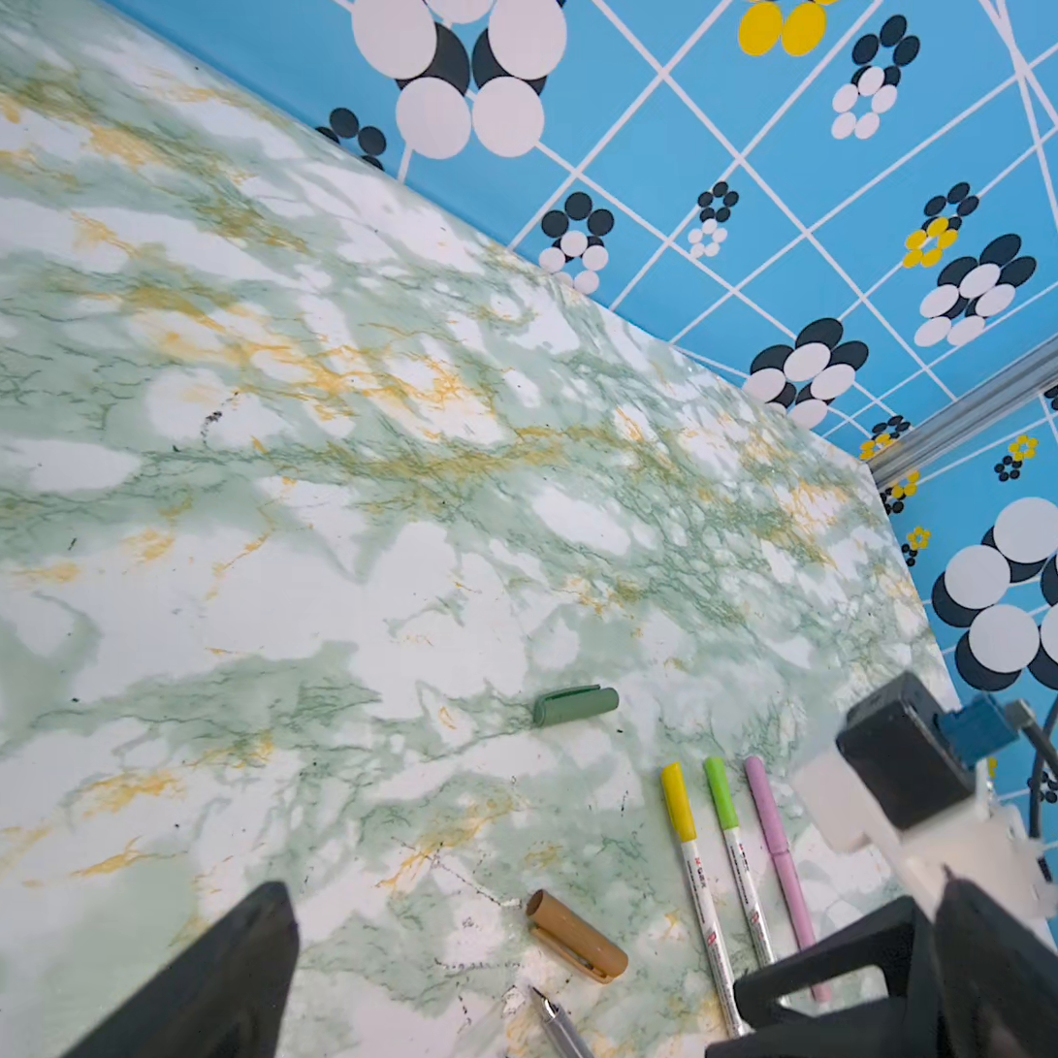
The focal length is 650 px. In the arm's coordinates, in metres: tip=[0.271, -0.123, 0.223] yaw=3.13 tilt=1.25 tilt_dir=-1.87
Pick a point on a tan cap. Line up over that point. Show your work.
Tan cap: pixel (567, 935)
Where the gripper would land: (201, 1029)
Error right in the image: about 0.142 m
Error up in the image: about 0.038 m
Image right, in the arm's axes = (cos(yaw), sin(yaw)) = (cos(3.13), sin(3.13)) = (-1.000, 0.012)
Image up, in the arm's axes = (-sin(yaw), cos(yaw)) = (-0.012, -1.000)
Move = error right * image right + error up * image up = 0.142 * (-1.000, 0.012) + 0.038 * (-0.012, -1.000) = (-0.142, -0.036) m
New position = tip + move = (0.271, -0.123) + (-0.142, -0.036) = (0.129, -0.159) m
Length of the move = sqrt((-0.142)^2 + (-0.036)^2) = 0.146 m
Lined up before the move (within 0.02 m)? 0.146 >= 0.02, so no
